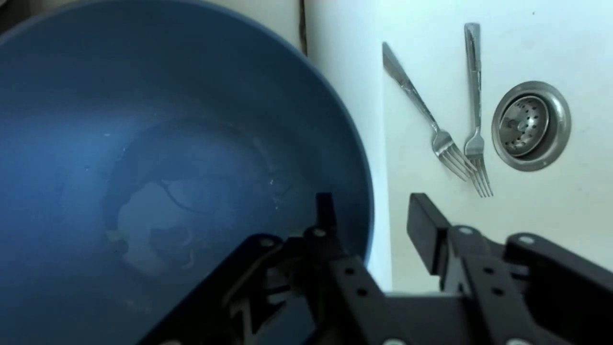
> Is the bowl located at x=201, y=144 further back in the scene than the spot at x=124, y=41? Answer in JSON.
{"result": true}
> Taking 3.7 inches as the threshold, is the spot at x=384, y=257 beyond it from the camera? Answer in JSON.
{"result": true}
> Given the spot at x=35, y=321 and the spot at x=480, y=108, return the one farther from the camera. Answer in JSON.
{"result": "spot at x=480, y=108"}
